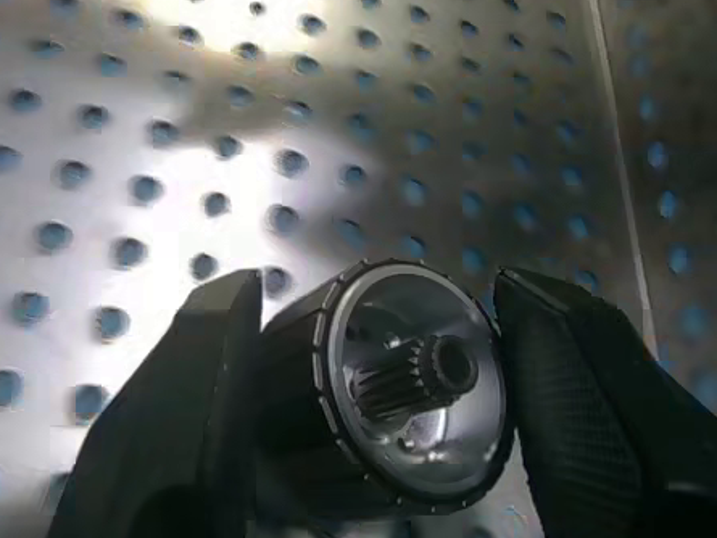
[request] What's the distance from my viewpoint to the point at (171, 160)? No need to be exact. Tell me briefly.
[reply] Approximately 14 cm.
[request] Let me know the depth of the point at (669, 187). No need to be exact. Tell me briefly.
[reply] 17 cm, roughly.
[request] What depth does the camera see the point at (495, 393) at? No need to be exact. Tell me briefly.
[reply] I'd estimate 10 cm.
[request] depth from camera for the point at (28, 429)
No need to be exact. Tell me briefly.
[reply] About 11 cm.
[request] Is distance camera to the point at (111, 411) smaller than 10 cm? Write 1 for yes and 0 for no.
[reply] 1
